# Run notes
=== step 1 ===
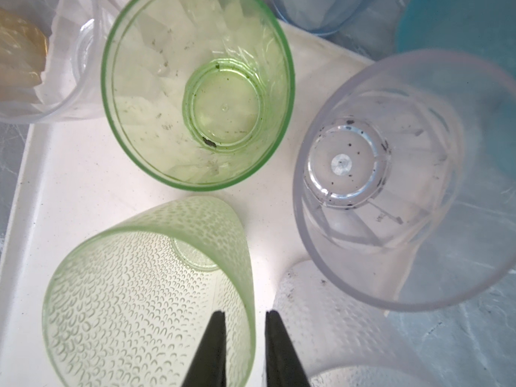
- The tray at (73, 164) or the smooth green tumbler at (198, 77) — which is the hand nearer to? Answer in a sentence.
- Given the tray at (73, 164) and the smooth green tumbler at (198, 77), the closer one to the gripper is the smooth green tumbler.
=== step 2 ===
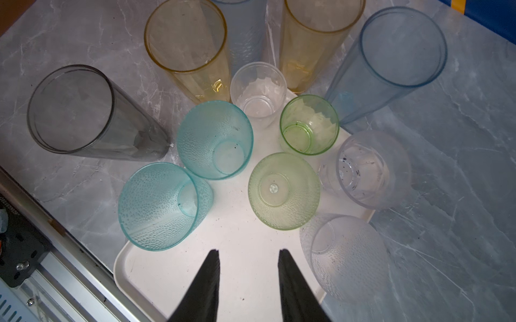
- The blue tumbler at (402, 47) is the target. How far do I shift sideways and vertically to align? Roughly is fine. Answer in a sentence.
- The planar move that aligns the end effector with the blue tumbler at (402, 47) is 17 centimeters right and 10 centimeters up.
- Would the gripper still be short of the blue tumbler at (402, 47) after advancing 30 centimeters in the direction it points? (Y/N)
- N
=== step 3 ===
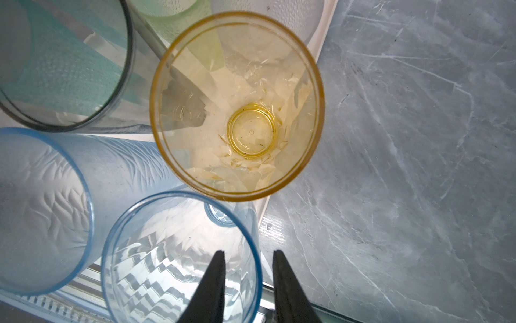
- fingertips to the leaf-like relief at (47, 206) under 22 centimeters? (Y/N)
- Y
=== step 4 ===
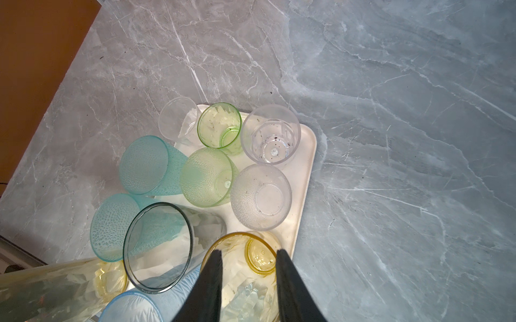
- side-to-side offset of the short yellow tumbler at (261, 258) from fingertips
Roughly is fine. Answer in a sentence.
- Measured sideways from the fingers, the position of the short yellow tumbler at (261, 258) is 2 centimeters right.
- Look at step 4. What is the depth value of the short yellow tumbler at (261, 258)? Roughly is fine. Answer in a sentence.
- The scene depth at the short yellow tumbler at (261, 258) is 29 centimeters.
